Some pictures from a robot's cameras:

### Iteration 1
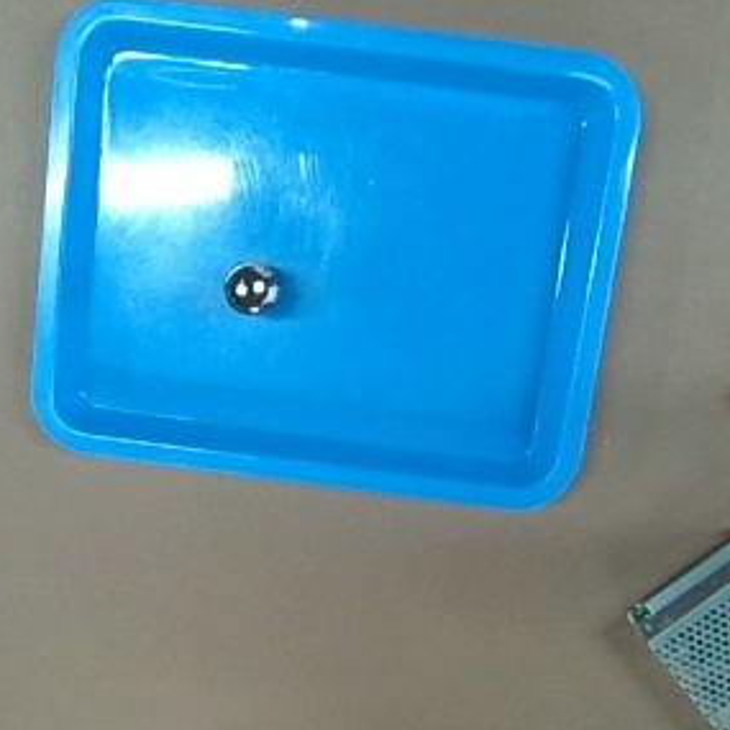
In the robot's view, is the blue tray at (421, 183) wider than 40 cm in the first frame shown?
No

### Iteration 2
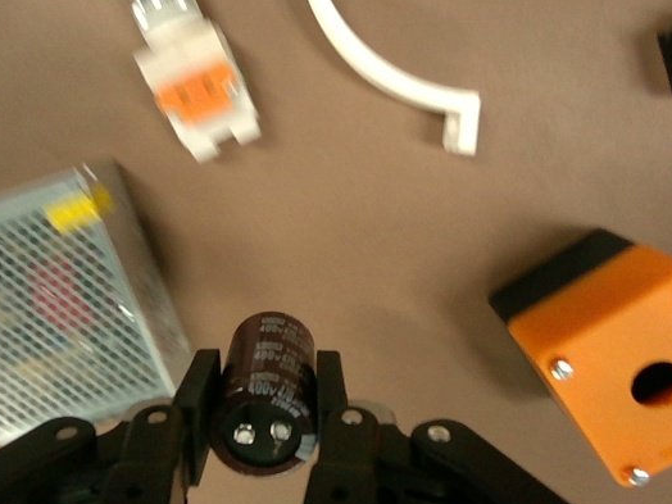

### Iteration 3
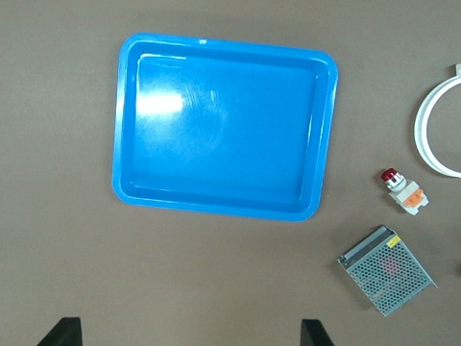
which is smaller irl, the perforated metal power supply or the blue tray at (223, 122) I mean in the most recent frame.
The perforated metal power supply
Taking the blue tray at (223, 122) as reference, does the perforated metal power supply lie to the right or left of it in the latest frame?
Right
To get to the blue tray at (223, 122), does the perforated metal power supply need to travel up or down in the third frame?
Up
